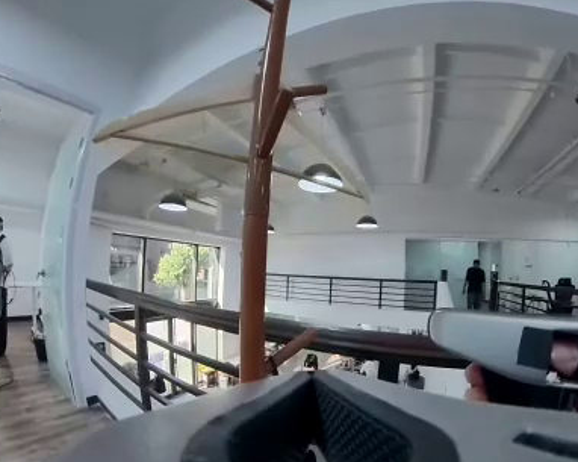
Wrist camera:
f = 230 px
<question>Who is nearer to the camera, the spot at (127, 343) or the coat stand at (259, 253)?</question>
<answer>the coat stand at (259, 253)</answer>
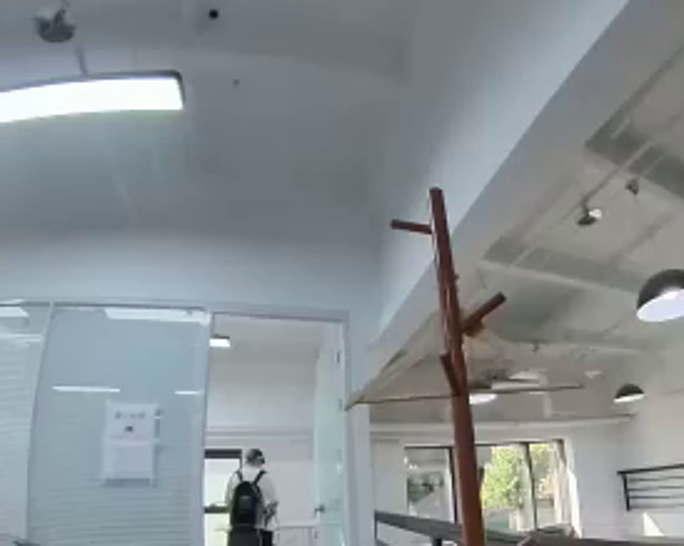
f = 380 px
<question>Who is nearer to the camera, the spot at (168, 412) or the coat stand at (460, 377)?</question>
<answer>the coat stand at (460, 377)</answer>
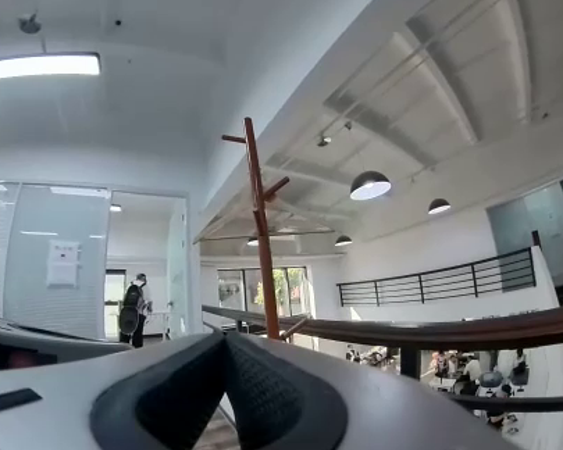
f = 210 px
<question>Who is nearer to the camera, the spot at (366, 218) or the spot at (114, 170)?</question>
<answer>the spot at (114, 170)</answer>
